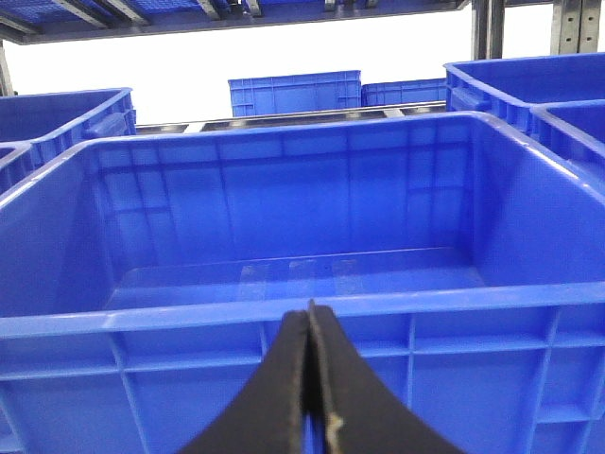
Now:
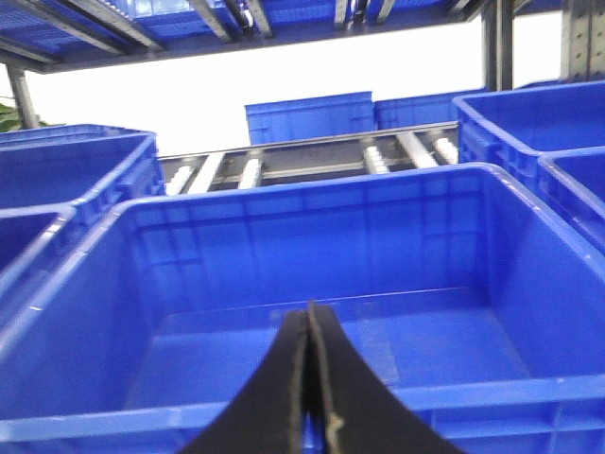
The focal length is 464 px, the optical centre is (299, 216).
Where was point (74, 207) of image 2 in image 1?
[30, 144]
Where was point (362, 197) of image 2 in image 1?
[345, 144]
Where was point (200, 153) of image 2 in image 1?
[180, 123]
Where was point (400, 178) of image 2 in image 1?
[385, 124]
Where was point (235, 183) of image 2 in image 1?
hidden
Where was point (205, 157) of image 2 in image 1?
[185, 126]
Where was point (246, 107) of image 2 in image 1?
[230, 82]
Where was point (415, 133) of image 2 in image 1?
[402, 110]
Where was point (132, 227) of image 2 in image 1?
[94, 167]
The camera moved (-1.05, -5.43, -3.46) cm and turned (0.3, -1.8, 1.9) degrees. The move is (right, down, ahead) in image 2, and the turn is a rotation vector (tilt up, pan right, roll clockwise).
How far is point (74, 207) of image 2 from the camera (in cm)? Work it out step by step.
Match in image 1: (30, 144)
Lens distortion: small
Corrected for the turn = (30, 144) rotated by (-0.3, 1.8, -1.9) degrees = (47, 156)
Parallax in y = 156 - 207 = -51 px
Pixels from centre = 156 - 216 = -60 px
Depth = (focal length · move down - pixels from centre · move ahead) / parallax = (464 · (-5.43) - (-60) · (-3.46)) / (-51) = (-2519.52 - 207.6) / (-51) = -2727.12 / (-51) = 53.5 cm
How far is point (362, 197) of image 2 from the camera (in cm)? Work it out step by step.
Match in image 1: (345, 144)
Lens distortion: small
Corrected for the turn = (345, 144) rotated by (-0.3, 1.8, -1.9) degrees = (357, 145)
Parallax in y = 145 - 197 = -52 px
Pixels from centre = 145 - 216 = -71 px
Depth = (focal length · move down - pixels from centre · move ahead) / parallax = (464 · (-5.43) - (-71) · (-3.46)) / (-52) = (-2519.52 - 245.66) / (-52) = -2765.18 / (-52) = 53.2 cm
